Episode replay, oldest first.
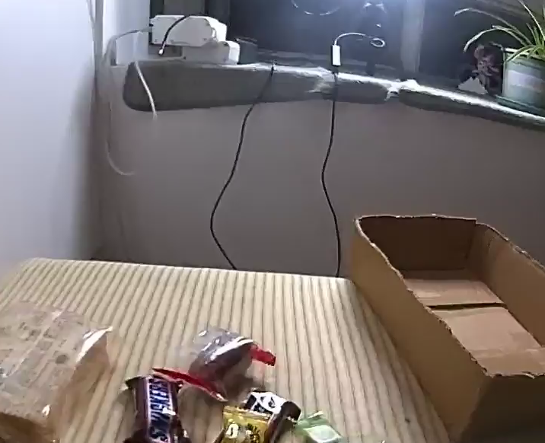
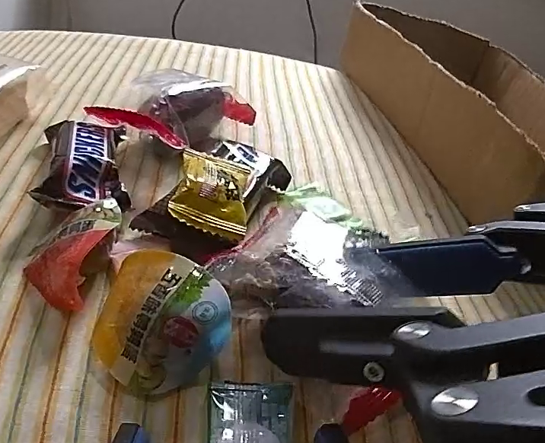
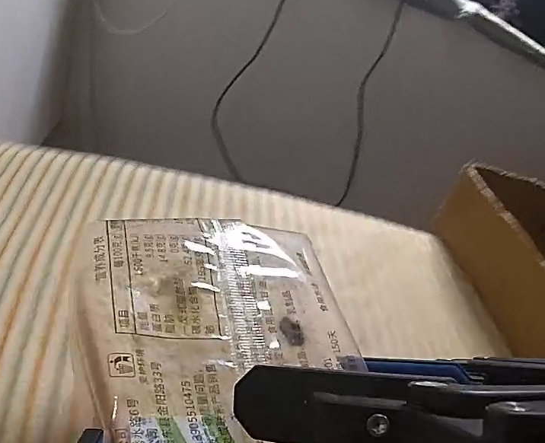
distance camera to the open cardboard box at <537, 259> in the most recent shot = 27.2 centimeters
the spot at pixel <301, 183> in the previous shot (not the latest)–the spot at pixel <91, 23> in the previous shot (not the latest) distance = 55.5 centimeters
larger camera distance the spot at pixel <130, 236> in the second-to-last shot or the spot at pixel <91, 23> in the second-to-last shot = the spot at pixel <91, 23> in the second-to-last shot
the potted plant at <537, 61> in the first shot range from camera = 72.3 centimeters
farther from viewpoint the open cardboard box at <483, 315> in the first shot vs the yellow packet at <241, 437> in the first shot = the open cardboard box
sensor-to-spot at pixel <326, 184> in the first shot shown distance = 75.8 centimeters
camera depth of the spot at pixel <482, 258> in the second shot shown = 13.2 centimeters
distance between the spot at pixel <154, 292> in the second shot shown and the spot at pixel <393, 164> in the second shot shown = 18.9 centimeters
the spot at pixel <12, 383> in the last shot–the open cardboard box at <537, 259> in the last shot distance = 30.3 centimeters
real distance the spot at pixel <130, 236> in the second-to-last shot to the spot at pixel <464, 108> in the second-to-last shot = 18.8 centimeters
